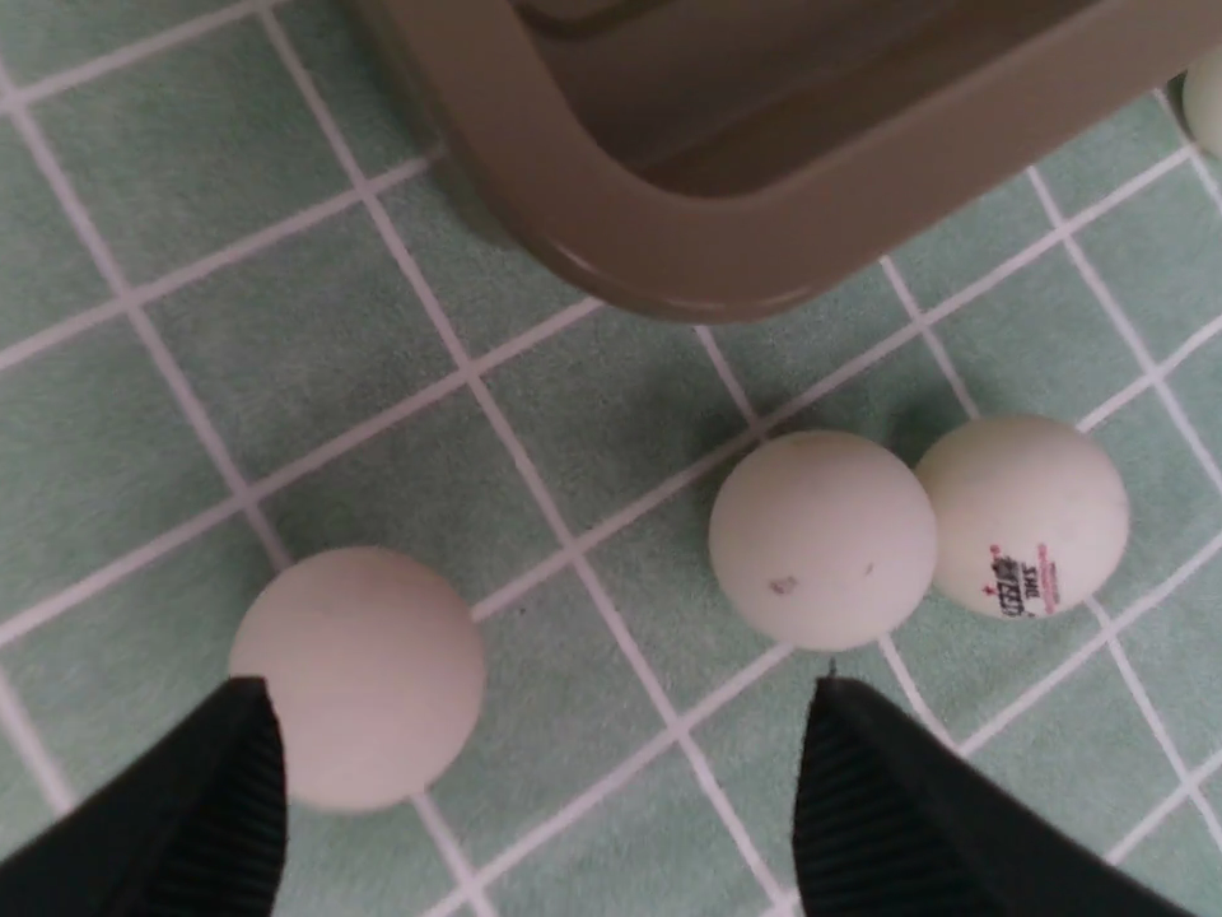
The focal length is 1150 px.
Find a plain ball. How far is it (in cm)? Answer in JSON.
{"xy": [359, 638], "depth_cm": 17.1}
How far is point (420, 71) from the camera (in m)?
0.131
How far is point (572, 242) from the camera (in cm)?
13.3
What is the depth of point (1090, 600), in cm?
25.7
